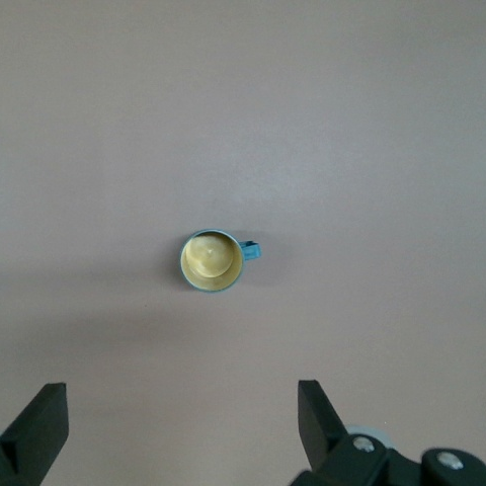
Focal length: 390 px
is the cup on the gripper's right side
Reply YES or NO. YES
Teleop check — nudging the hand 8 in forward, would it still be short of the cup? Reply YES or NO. YES
